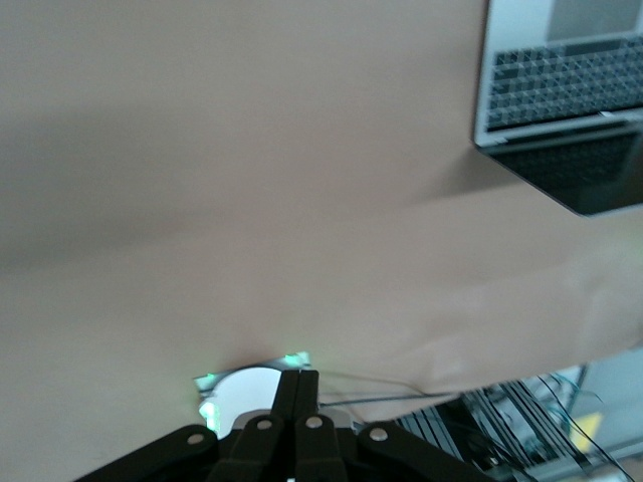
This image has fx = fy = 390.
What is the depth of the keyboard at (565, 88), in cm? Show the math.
Real size ≈ 10.2 cm
Edge pixels: (560, 46), (569, 118)
Apparent size = √((569 − 560)² + (118 − 46)²) = 73 px
Distance = focal length × real size / apparent size = 390 × 10.2 / 73 = 54.5 cm
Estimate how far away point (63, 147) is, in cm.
42.6
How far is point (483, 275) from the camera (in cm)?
68.7
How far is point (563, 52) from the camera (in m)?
0.504
